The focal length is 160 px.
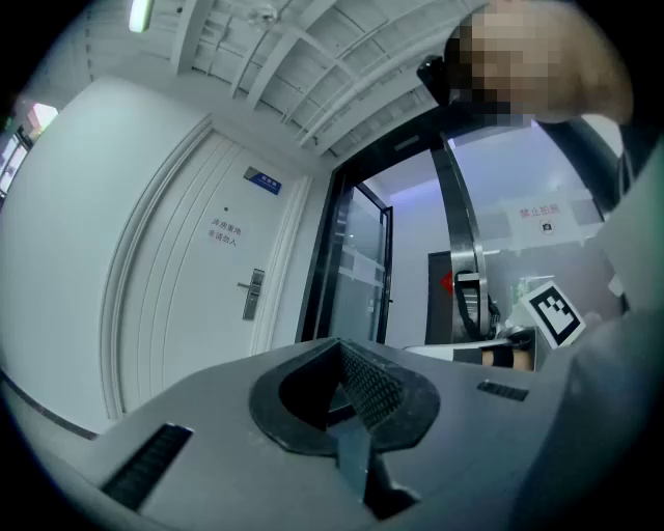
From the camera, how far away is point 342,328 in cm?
114.9

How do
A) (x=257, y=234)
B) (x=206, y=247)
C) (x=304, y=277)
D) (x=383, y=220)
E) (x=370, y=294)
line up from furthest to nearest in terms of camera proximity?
(x=383, y=220)
(x=370, y=294)
(x=304, y=277)
(x=257, y=234)
(x=206, y=247)

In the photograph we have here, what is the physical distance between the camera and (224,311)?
0.799m

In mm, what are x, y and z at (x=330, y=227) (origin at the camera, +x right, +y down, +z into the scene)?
(-30, -327, 1347)

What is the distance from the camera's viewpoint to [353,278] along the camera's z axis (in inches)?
51.10

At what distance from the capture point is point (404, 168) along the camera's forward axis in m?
3.586

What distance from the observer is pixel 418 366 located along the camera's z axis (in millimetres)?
67

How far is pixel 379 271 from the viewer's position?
1593 mm

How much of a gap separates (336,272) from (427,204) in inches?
151.96

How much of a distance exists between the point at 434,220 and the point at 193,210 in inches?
171.81

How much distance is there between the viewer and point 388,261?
1.659m

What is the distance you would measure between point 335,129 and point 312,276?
149.4 centimetres

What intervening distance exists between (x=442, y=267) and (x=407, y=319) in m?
1.411

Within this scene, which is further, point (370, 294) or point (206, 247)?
point (370, 294)

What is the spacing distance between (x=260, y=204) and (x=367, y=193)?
3.788ft

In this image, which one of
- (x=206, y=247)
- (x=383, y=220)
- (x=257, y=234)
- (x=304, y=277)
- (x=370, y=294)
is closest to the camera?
(x=206, y=247)

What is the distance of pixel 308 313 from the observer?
1062 millimetres

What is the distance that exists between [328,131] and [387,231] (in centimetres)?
131.6

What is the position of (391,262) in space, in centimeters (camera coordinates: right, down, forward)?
(63.0, -2.1, 164.8)

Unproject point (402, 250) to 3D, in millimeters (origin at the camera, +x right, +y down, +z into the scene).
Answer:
(1730, -367, 3779)

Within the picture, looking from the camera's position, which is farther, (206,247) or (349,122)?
(349,122)

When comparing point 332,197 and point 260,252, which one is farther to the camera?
point 332,197

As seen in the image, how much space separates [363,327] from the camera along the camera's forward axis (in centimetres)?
131.2
